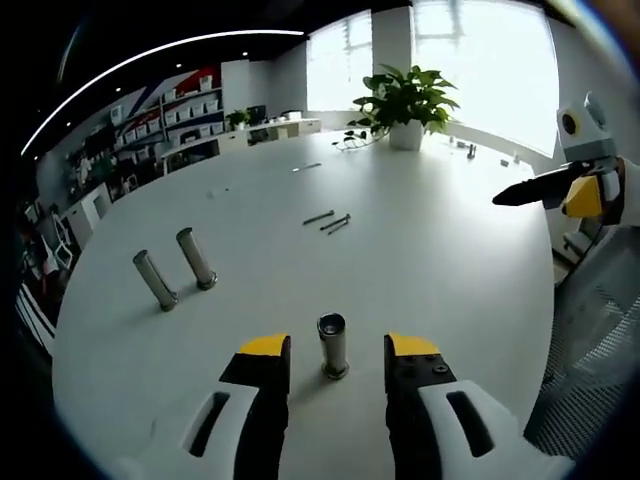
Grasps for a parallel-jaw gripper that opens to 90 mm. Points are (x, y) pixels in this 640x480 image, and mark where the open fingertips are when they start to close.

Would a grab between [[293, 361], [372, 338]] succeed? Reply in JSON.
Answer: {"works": true}

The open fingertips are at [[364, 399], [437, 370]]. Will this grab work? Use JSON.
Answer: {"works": false, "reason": "misses"}

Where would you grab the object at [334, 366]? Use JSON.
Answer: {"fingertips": [[281, 350], [383, 346]]}

